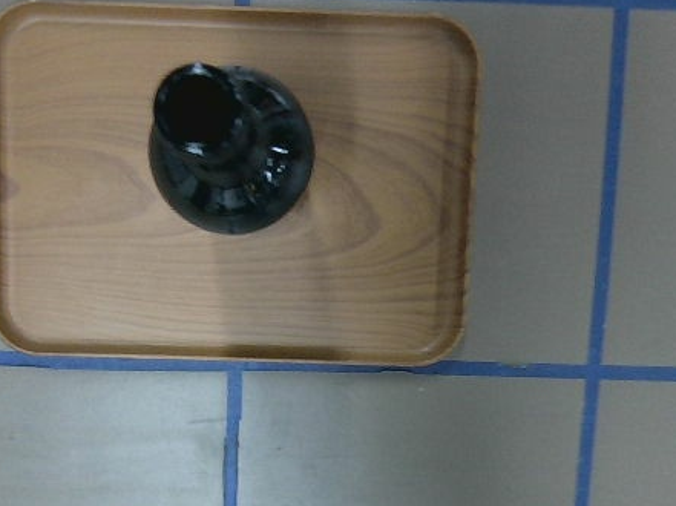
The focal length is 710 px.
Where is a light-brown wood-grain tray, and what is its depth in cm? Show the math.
Location: (98, 270)
Opposite edges: (223, 357), (234, 8)
Size in pixels = √((234 - 223)² + (357 - 8)²) = 349 px
Real size ≈ 22.4 cm
Distance from the camera = focal length · real size / size in pixels = 710 · 22.4 / 349 = 45.6 cm
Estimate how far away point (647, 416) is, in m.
0.485
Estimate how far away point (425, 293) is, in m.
0.471
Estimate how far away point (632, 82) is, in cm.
46.1
